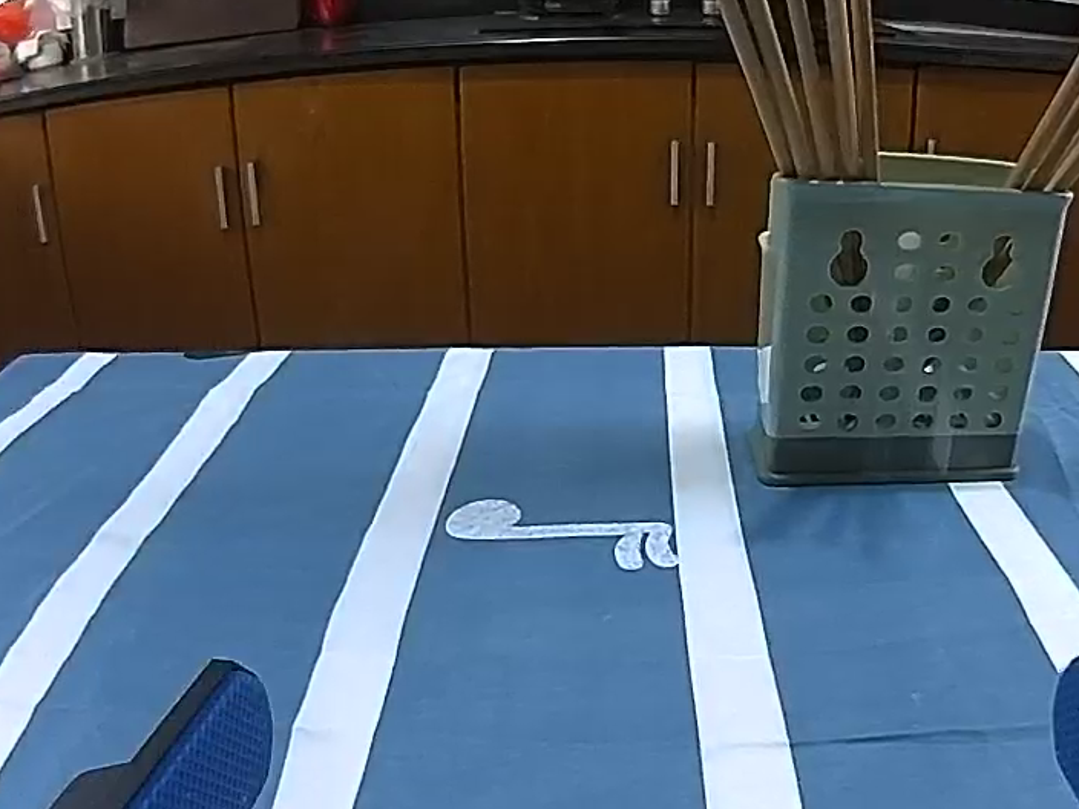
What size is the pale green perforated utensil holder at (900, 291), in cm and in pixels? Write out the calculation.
Physical size ≈ 15.4 cm
Edge pixels: (902, 479), (920, 155)
Size in the image = √((920 - 902)² + (479 - 155)²) = 324 px
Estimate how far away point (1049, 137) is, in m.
0.36
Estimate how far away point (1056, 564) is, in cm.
37.1
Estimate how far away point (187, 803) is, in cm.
8.4
